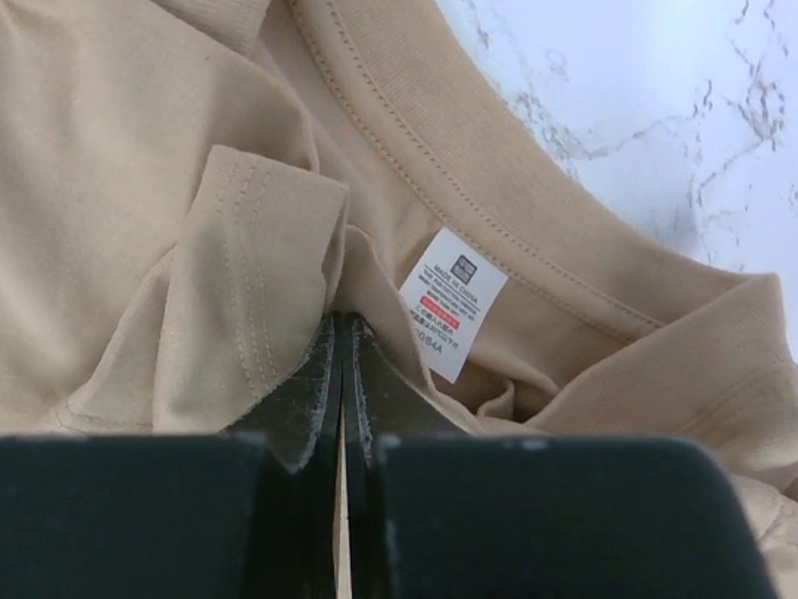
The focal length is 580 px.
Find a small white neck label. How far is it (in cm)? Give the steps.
Location: (449, 292)
Endpoints: (403, 282), (481, 322)
Size in pixels = sqrt((481 - 403)^2 + (322 - 282)^2) = 88 px
Actual size ≈ 2.4 cm
Depth = focal length * actual size / size in pixels = 580 * 2.4 / 88 = 15.8 cm
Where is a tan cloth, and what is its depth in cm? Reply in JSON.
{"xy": [158, 153], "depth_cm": 12.8}
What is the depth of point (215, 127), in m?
0.126
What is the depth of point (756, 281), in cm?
14.2
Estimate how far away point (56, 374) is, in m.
0.144
